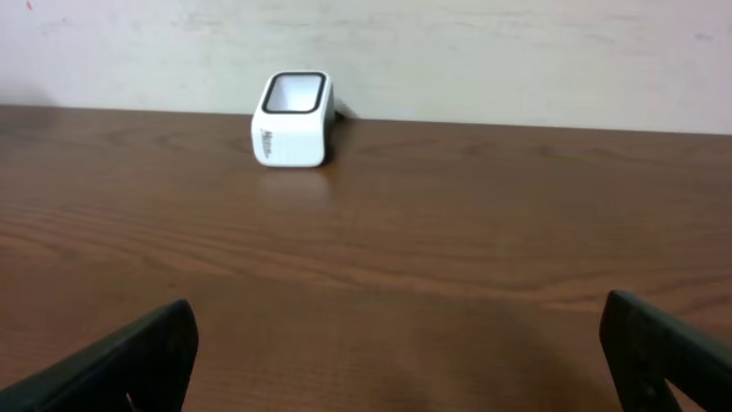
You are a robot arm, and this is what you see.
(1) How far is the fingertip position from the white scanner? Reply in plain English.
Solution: Estimated at 40.7 cm.
